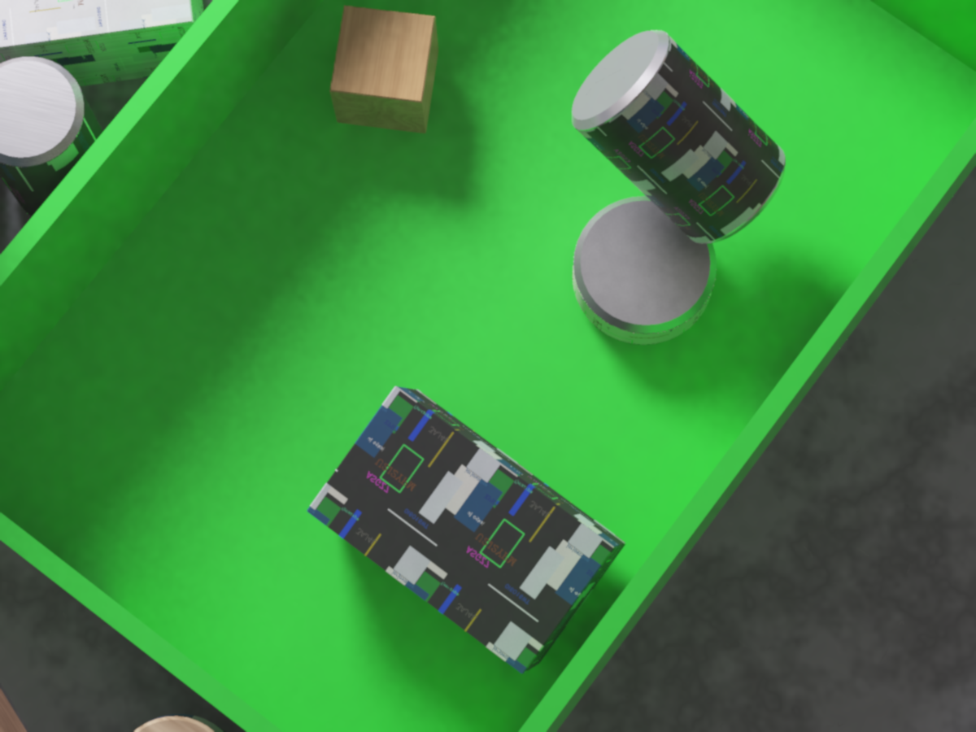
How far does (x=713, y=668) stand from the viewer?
1.310 meters

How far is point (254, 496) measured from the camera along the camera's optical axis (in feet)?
4.381

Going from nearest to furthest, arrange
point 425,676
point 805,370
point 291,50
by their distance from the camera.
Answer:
point 805,370, point 425,676, point 291,50

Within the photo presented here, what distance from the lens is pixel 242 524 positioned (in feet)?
4.368

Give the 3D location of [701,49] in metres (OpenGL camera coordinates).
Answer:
(0.133, 0.197, -1.399)

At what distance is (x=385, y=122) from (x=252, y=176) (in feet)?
0.290

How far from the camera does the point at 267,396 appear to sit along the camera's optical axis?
135.0 centimetres

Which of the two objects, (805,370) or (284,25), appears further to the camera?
(284,25)

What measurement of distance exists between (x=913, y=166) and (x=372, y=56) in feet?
1.110

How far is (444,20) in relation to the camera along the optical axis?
4.613 feet

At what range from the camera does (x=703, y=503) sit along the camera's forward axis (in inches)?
47.70

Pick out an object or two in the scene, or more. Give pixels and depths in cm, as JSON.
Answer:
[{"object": "box", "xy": [466, 528], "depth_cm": 125.6}, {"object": "cube", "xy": [385, 69], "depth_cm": 134.0}]

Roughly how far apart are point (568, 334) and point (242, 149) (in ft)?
0.765

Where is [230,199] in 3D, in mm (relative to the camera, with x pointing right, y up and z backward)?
(-158, 102, -1380)

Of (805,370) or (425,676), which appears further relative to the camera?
(425,676)

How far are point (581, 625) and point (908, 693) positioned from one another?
0.194 meters

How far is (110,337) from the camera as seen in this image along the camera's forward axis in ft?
4.462

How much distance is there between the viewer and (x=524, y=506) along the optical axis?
125.1cm
